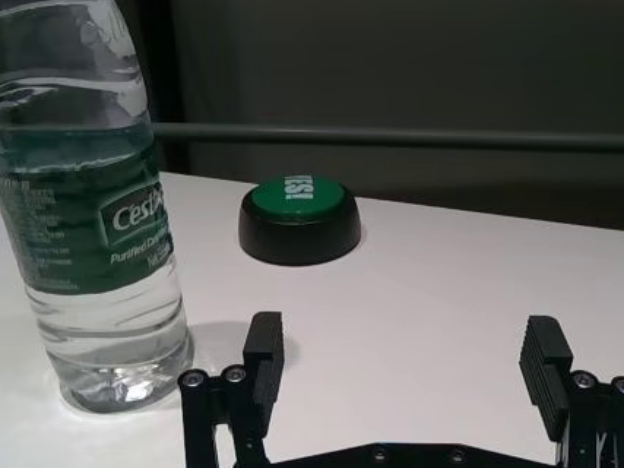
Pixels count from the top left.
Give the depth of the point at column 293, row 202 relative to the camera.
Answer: 0.386 metres
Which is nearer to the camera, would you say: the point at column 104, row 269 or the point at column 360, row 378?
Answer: The point at column 104, row 269
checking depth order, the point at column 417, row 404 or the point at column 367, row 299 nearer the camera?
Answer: The point at column 417, row 404
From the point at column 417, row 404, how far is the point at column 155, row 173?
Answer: 0.158 metres
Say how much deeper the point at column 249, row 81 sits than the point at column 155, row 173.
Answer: 0.713 metres
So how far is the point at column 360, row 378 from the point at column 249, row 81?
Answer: 0.752 metres
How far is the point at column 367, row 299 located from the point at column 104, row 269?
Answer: 0.163 metres
